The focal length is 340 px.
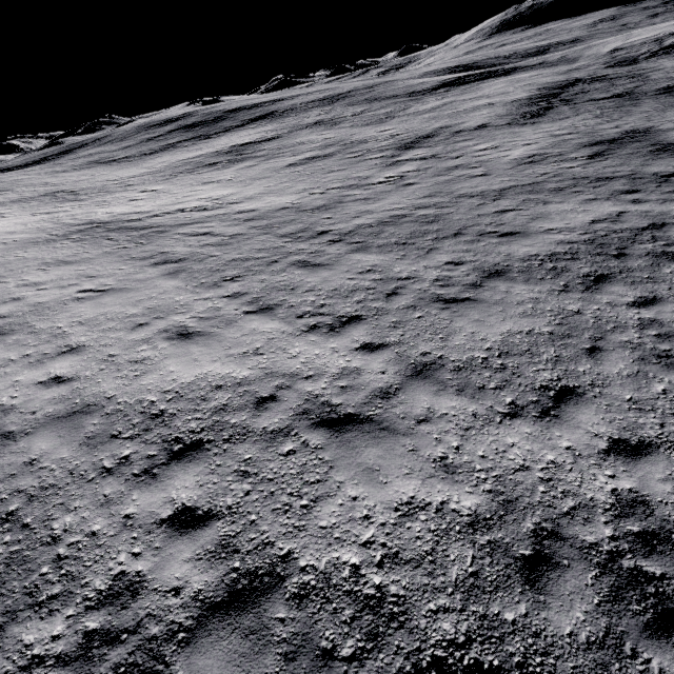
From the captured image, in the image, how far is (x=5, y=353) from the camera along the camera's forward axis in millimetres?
7016

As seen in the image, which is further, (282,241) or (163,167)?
(163,167)

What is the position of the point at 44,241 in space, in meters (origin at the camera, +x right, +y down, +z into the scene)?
(-12.59, -4.11, 14.52)

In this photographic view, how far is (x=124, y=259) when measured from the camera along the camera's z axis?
1166 centimetres

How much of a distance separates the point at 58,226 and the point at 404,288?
18490 millimetres

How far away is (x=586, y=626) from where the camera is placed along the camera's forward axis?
10.5 ft

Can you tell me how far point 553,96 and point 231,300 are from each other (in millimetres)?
31738

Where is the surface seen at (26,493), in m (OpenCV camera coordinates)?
(-4.12, 2.08, 4.47)

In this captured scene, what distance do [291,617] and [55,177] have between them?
56.1 m

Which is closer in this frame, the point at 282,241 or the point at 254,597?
the point at 254,597

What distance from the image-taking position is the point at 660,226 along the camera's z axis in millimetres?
9250

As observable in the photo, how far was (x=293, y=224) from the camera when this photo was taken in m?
13.2

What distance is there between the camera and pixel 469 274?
28.4 ft

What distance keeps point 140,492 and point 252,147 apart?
38.6 metres

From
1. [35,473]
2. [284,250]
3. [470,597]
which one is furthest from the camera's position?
[284,250]

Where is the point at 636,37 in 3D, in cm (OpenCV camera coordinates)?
(3651, -3651, 4106)

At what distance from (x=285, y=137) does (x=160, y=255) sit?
31.6 m

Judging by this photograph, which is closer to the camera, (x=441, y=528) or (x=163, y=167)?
(x=441, y=528)

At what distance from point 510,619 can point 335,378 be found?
151 inches

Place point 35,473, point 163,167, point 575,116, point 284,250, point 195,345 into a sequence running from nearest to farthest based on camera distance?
point 35,473 < point 195,345 < point 284,250 < point 575,116 < point 163,167

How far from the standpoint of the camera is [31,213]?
21750mm

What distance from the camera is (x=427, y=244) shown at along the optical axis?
1030 cm

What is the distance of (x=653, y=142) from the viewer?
1491 centimetres
